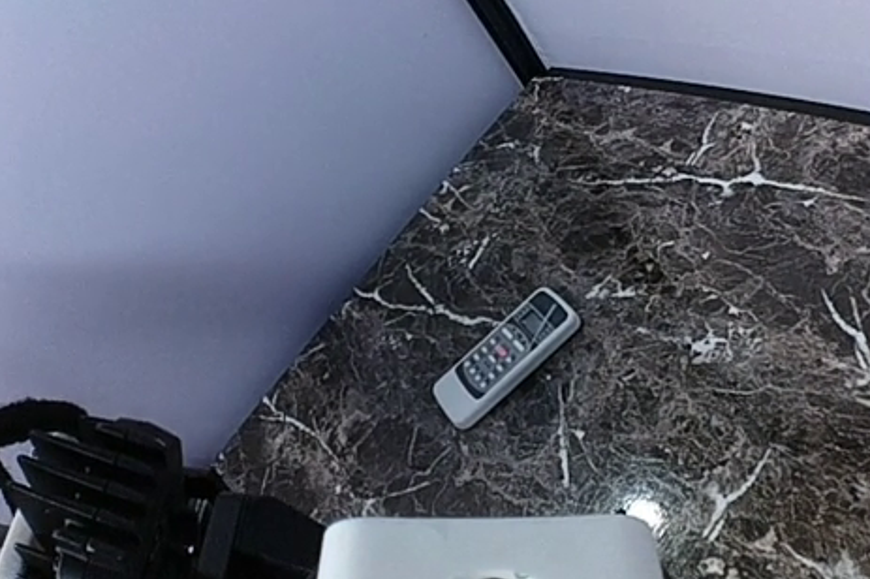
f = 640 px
### Estimate the physical length of the long white remote control at pixel (534, 331) from the picture. Answer in a sentence.
Taking its longest dimension, the long white remote control at pixel (534, 331) measures about 13 cm.

### Tell me the distance from the viewpoint to the long white remote control at pixel (534, 331). Answer in a sentence.
Judging by eye, the long white remote control at pixel (534, 331) is 52 cm from the camera.

